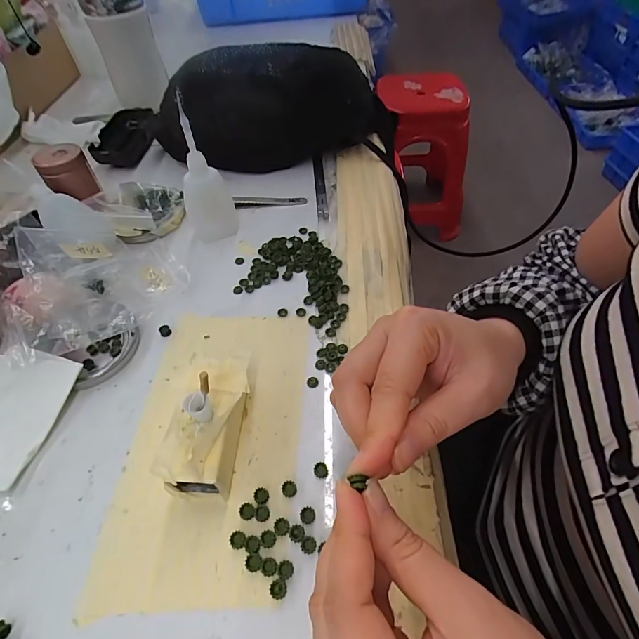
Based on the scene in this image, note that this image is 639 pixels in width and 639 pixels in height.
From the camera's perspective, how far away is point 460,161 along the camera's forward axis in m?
1.320

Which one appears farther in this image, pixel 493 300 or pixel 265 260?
pixel 265 260

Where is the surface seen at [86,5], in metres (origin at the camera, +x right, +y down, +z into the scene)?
(-0.285, -0.383, 0.479)

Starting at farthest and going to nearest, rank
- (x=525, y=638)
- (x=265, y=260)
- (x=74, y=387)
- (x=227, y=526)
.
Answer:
(x=265, y=260)
(x=74, y=387)
(x=227, y=526)
(x=525, y=638)

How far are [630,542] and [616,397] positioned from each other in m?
0.066

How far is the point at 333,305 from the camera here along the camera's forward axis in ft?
1.061

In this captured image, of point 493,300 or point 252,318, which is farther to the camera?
point 252,318

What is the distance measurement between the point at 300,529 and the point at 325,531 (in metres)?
0.014

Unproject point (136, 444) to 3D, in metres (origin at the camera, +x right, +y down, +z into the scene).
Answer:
(-0.121, 0.082, 0.259)

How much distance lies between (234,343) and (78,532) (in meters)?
0.151

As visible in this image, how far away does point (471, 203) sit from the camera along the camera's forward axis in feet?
5.639

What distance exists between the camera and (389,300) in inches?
12.92

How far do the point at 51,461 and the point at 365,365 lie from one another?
0.217 m

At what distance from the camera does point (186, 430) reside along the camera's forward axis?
23.0 centimetres

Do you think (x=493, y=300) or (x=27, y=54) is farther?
(x=27, y=54)

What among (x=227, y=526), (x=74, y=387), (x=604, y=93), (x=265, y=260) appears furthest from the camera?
(x=604, y=93)

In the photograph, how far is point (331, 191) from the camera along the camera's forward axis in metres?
0.428

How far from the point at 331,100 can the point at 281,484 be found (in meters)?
0.403

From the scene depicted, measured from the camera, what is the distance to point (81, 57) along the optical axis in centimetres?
65.4

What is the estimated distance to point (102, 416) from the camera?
273 millimetres

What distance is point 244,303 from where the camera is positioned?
33.4 centimetres

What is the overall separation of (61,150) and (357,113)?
0.313 meters

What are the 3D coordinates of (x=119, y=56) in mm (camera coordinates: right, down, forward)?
(-286, -376, 561)
